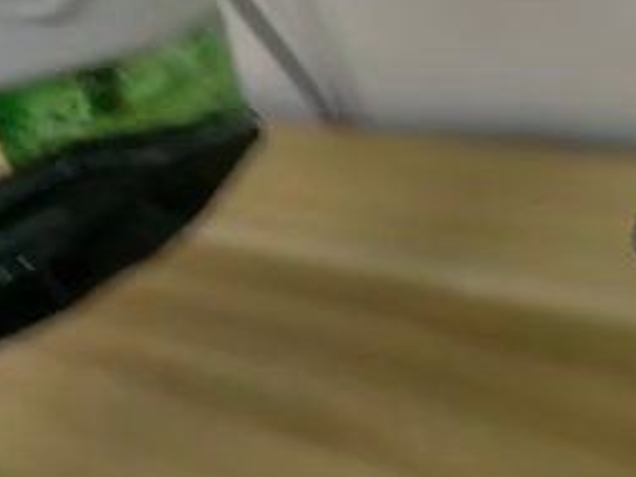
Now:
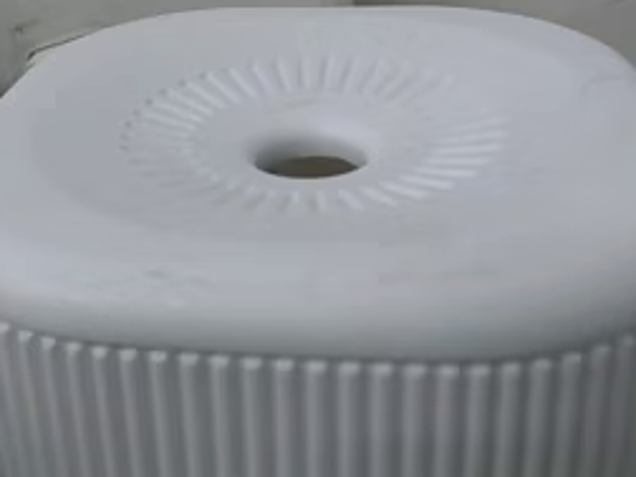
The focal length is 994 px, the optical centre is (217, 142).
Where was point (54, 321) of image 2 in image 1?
moved
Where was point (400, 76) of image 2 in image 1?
moved
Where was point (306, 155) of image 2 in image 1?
moved
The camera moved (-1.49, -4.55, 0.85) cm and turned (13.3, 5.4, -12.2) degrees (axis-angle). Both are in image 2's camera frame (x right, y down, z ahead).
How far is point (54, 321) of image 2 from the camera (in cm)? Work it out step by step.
In image 1: it moved, so can't triangulate
Depth by eye: about 6.1 cm
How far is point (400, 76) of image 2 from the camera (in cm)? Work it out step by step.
In image 1: it moved, so can't triangulate
Depth by eye: about 9.1 cm
